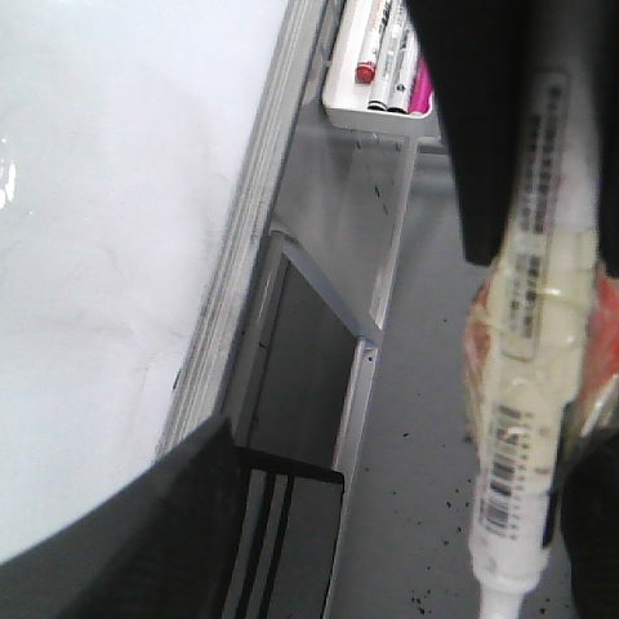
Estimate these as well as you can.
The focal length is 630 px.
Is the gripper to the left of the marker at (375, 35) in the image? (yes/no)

No

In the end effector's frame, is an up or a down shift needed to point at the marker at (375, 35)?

Up.

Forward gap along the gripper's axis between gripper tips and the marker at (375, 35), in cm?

Roughly 44.1 cm.

